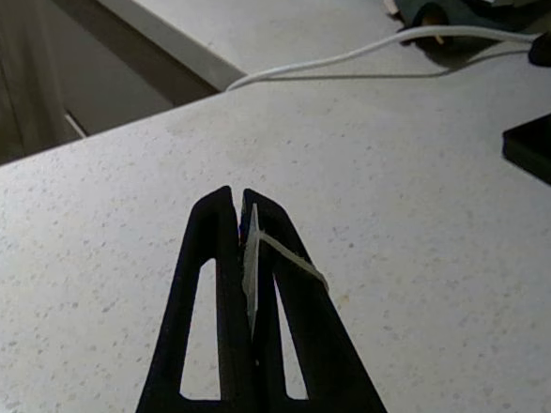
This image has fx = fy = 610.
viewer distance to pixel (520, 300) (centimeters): 35.9
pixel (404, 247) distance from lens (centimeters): 38.9
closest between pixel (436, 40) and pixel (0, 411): pixel (0, 411)
